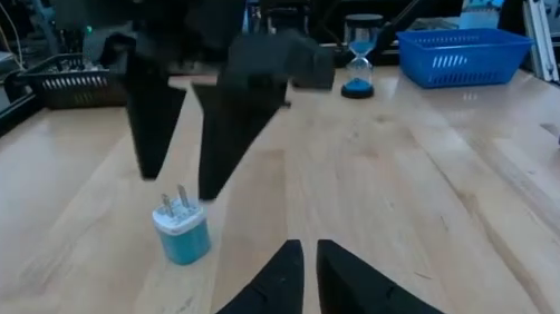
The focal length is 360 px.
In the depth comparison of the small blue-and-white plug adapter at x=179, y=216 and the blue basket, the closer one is the small blue-and-white plug adapter.
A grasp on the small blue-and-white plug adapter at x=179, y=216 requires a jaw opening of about 3.2 centimeters.
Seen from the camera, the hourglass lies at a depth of 44.4 centimeters.
